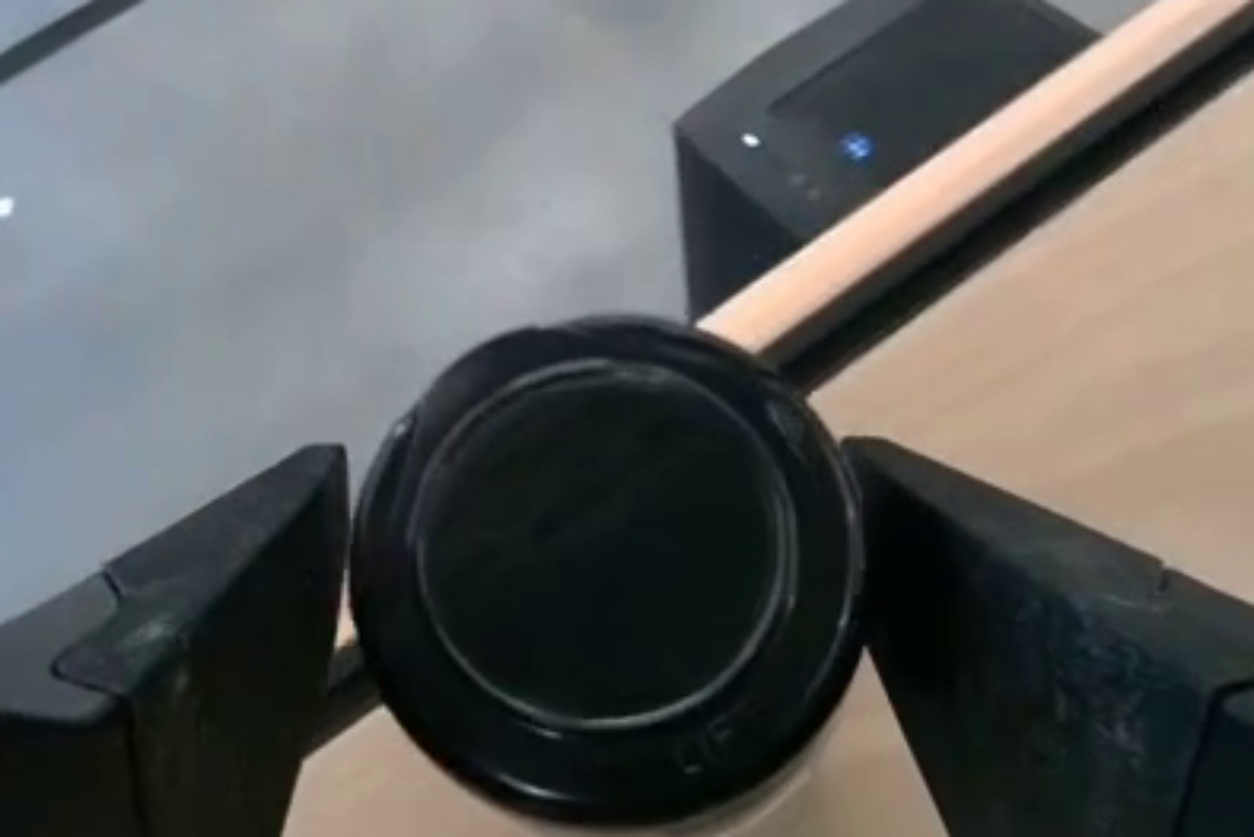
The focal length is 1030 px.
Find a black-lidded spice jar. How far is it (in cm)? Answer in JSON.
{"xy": [609, 564], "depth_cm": 8.5}
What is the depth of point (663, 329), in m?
0.093
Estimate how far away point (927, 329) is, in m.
0.199
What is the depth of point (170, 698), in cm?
6.3
